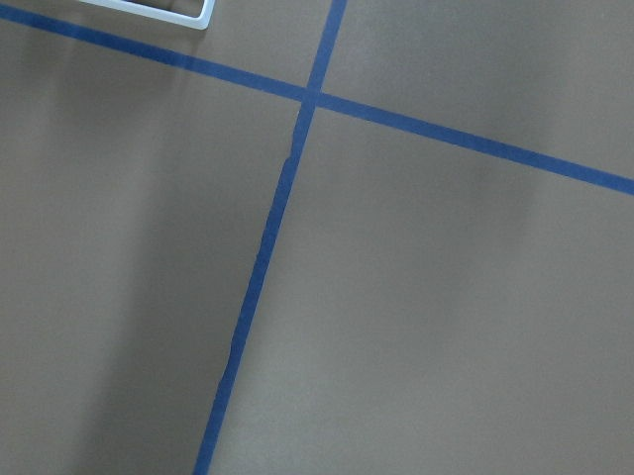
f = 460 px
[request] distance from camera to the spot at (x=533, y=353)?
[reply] 30.8 cm
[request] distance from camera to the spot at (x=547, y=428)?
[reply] 30.8 cm
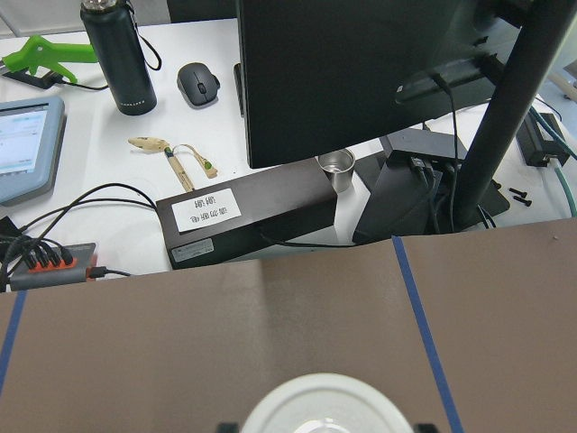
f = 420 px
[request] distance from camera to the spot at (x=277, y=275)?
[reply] 44.0 cm
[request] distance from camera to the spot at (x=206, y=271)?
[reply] 44.3 cm
